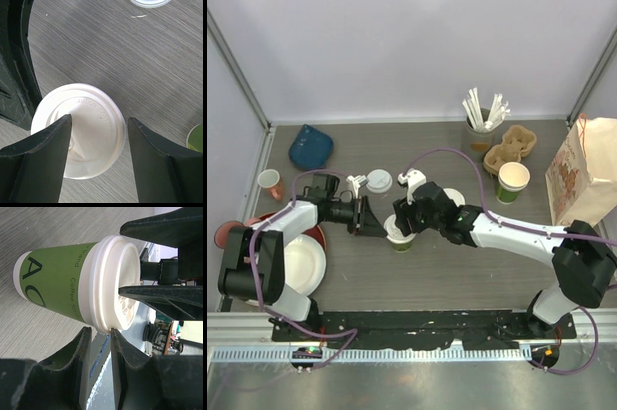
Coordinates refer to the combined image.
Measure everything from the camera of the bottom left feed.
- Euclidean distance pixel 185,348 to the cup at 54,276: 168 inches
- Euclidean distance pixel 130,355 to pixel 128,402: 1 inch
- Euclidean distance pixel 74,390 to pixel 105,320: 3 inches
- Euclidean distance pixel 81,319 to pixel 13,241: 4 inches
- camera range to pixel 105,320: 5 inches
- pixel 128,402 vs the cup at 54,276 nearer: pixel 128,402
